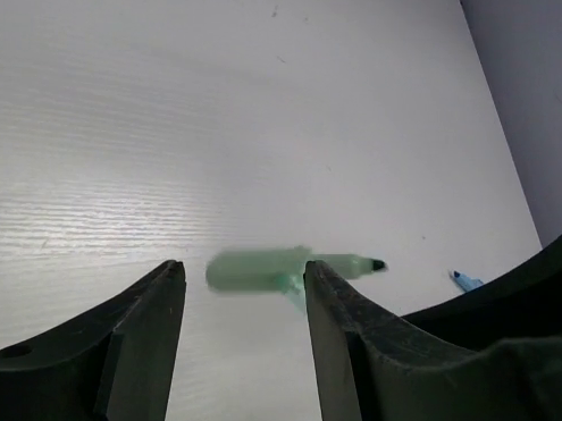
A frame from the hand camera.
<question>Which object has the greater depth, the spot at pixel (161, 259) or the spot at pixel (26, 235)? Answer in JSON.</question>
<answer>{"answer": "spot at pixel (161, 259)"}</answer>
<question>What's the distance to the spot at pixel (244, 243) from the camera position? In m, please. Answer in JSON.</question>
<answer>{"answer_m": 0.315}</answer>
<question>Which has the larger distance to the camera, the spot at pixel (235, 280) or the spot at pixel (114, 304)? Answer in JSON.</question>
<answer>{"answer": "spot at pixel (235, 280)"}</answer>
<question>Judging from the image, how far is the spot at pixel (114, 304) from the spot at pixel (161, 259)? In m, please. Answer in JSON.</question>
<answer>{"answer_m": 0.175}</answer>
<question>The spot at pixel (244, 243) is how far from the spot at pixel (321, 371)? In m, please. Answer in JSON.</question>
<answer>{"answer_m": 0.209}</answer>
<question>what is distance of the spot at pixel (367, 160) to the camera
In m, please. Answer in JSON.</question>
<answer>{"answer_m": 0.444}</answer>
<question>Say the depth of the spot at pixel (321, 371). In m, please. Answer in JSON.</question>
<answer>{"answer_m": 0.110}</answer>
